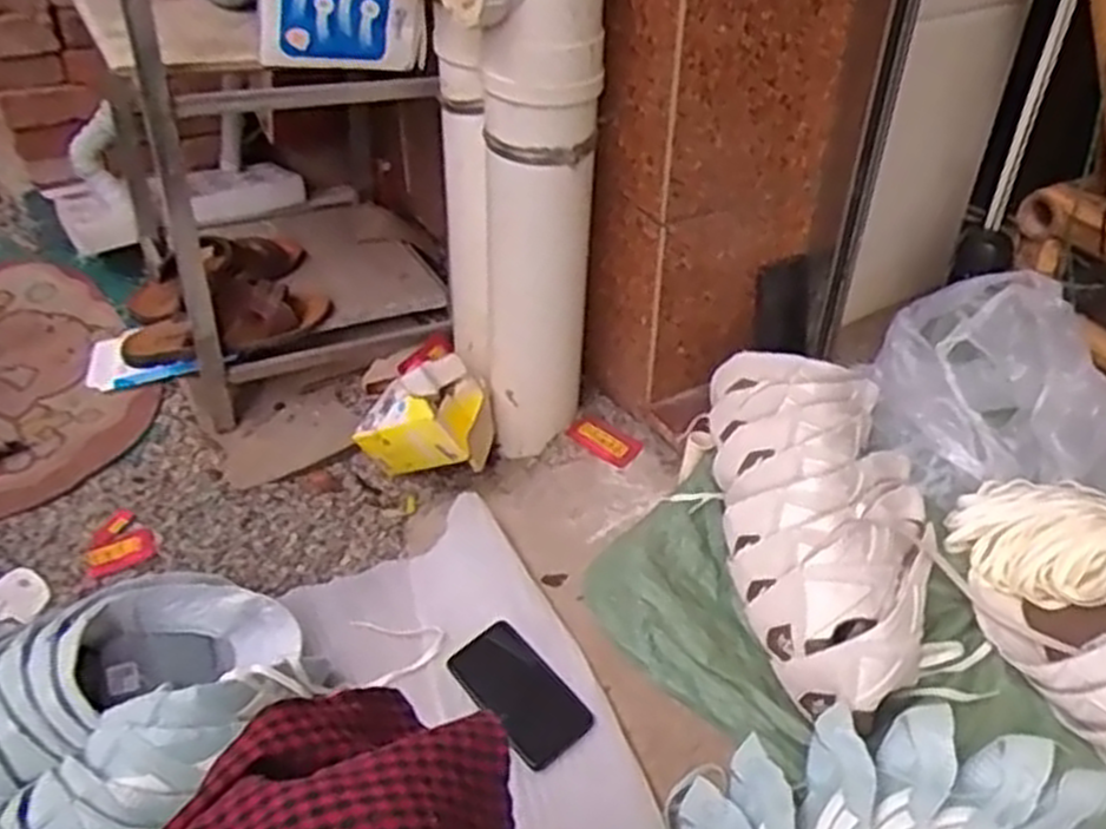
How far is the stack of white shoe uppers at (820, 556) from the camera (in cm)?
91.2
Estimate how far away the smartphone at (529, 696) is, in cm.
92.5
